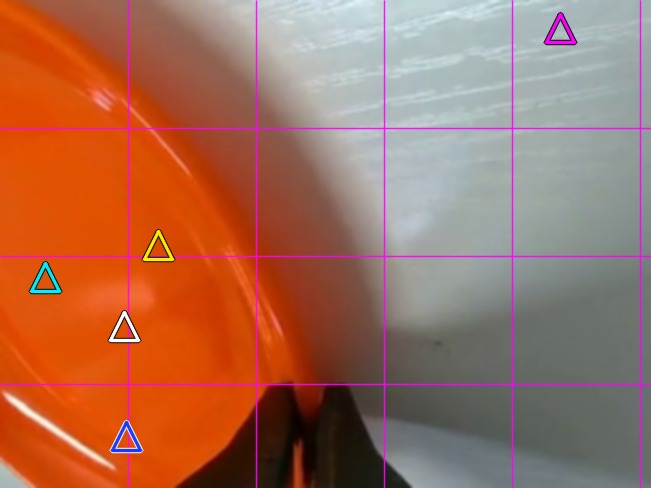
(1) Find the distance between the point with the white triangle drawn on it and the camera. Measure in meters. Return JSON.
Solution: {"value_m": 0.169}
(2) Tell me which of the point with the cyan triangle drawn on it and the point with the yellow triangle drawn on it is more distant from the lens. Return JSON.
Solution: {"value": "point with the cyan triangle drawn on it"}
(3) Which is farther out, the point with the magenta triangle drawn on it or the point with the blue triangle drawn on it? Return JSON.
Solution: {"value": "point with the blue triangle drawn on it"}
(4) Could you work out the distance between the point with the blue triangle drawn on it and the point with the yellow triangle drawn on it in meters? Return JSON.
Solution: {"value_m": 0.069}
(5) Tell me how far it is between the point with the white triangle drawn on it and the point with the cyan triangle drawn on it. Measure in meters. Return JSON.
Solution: {"value_m": 0.024}
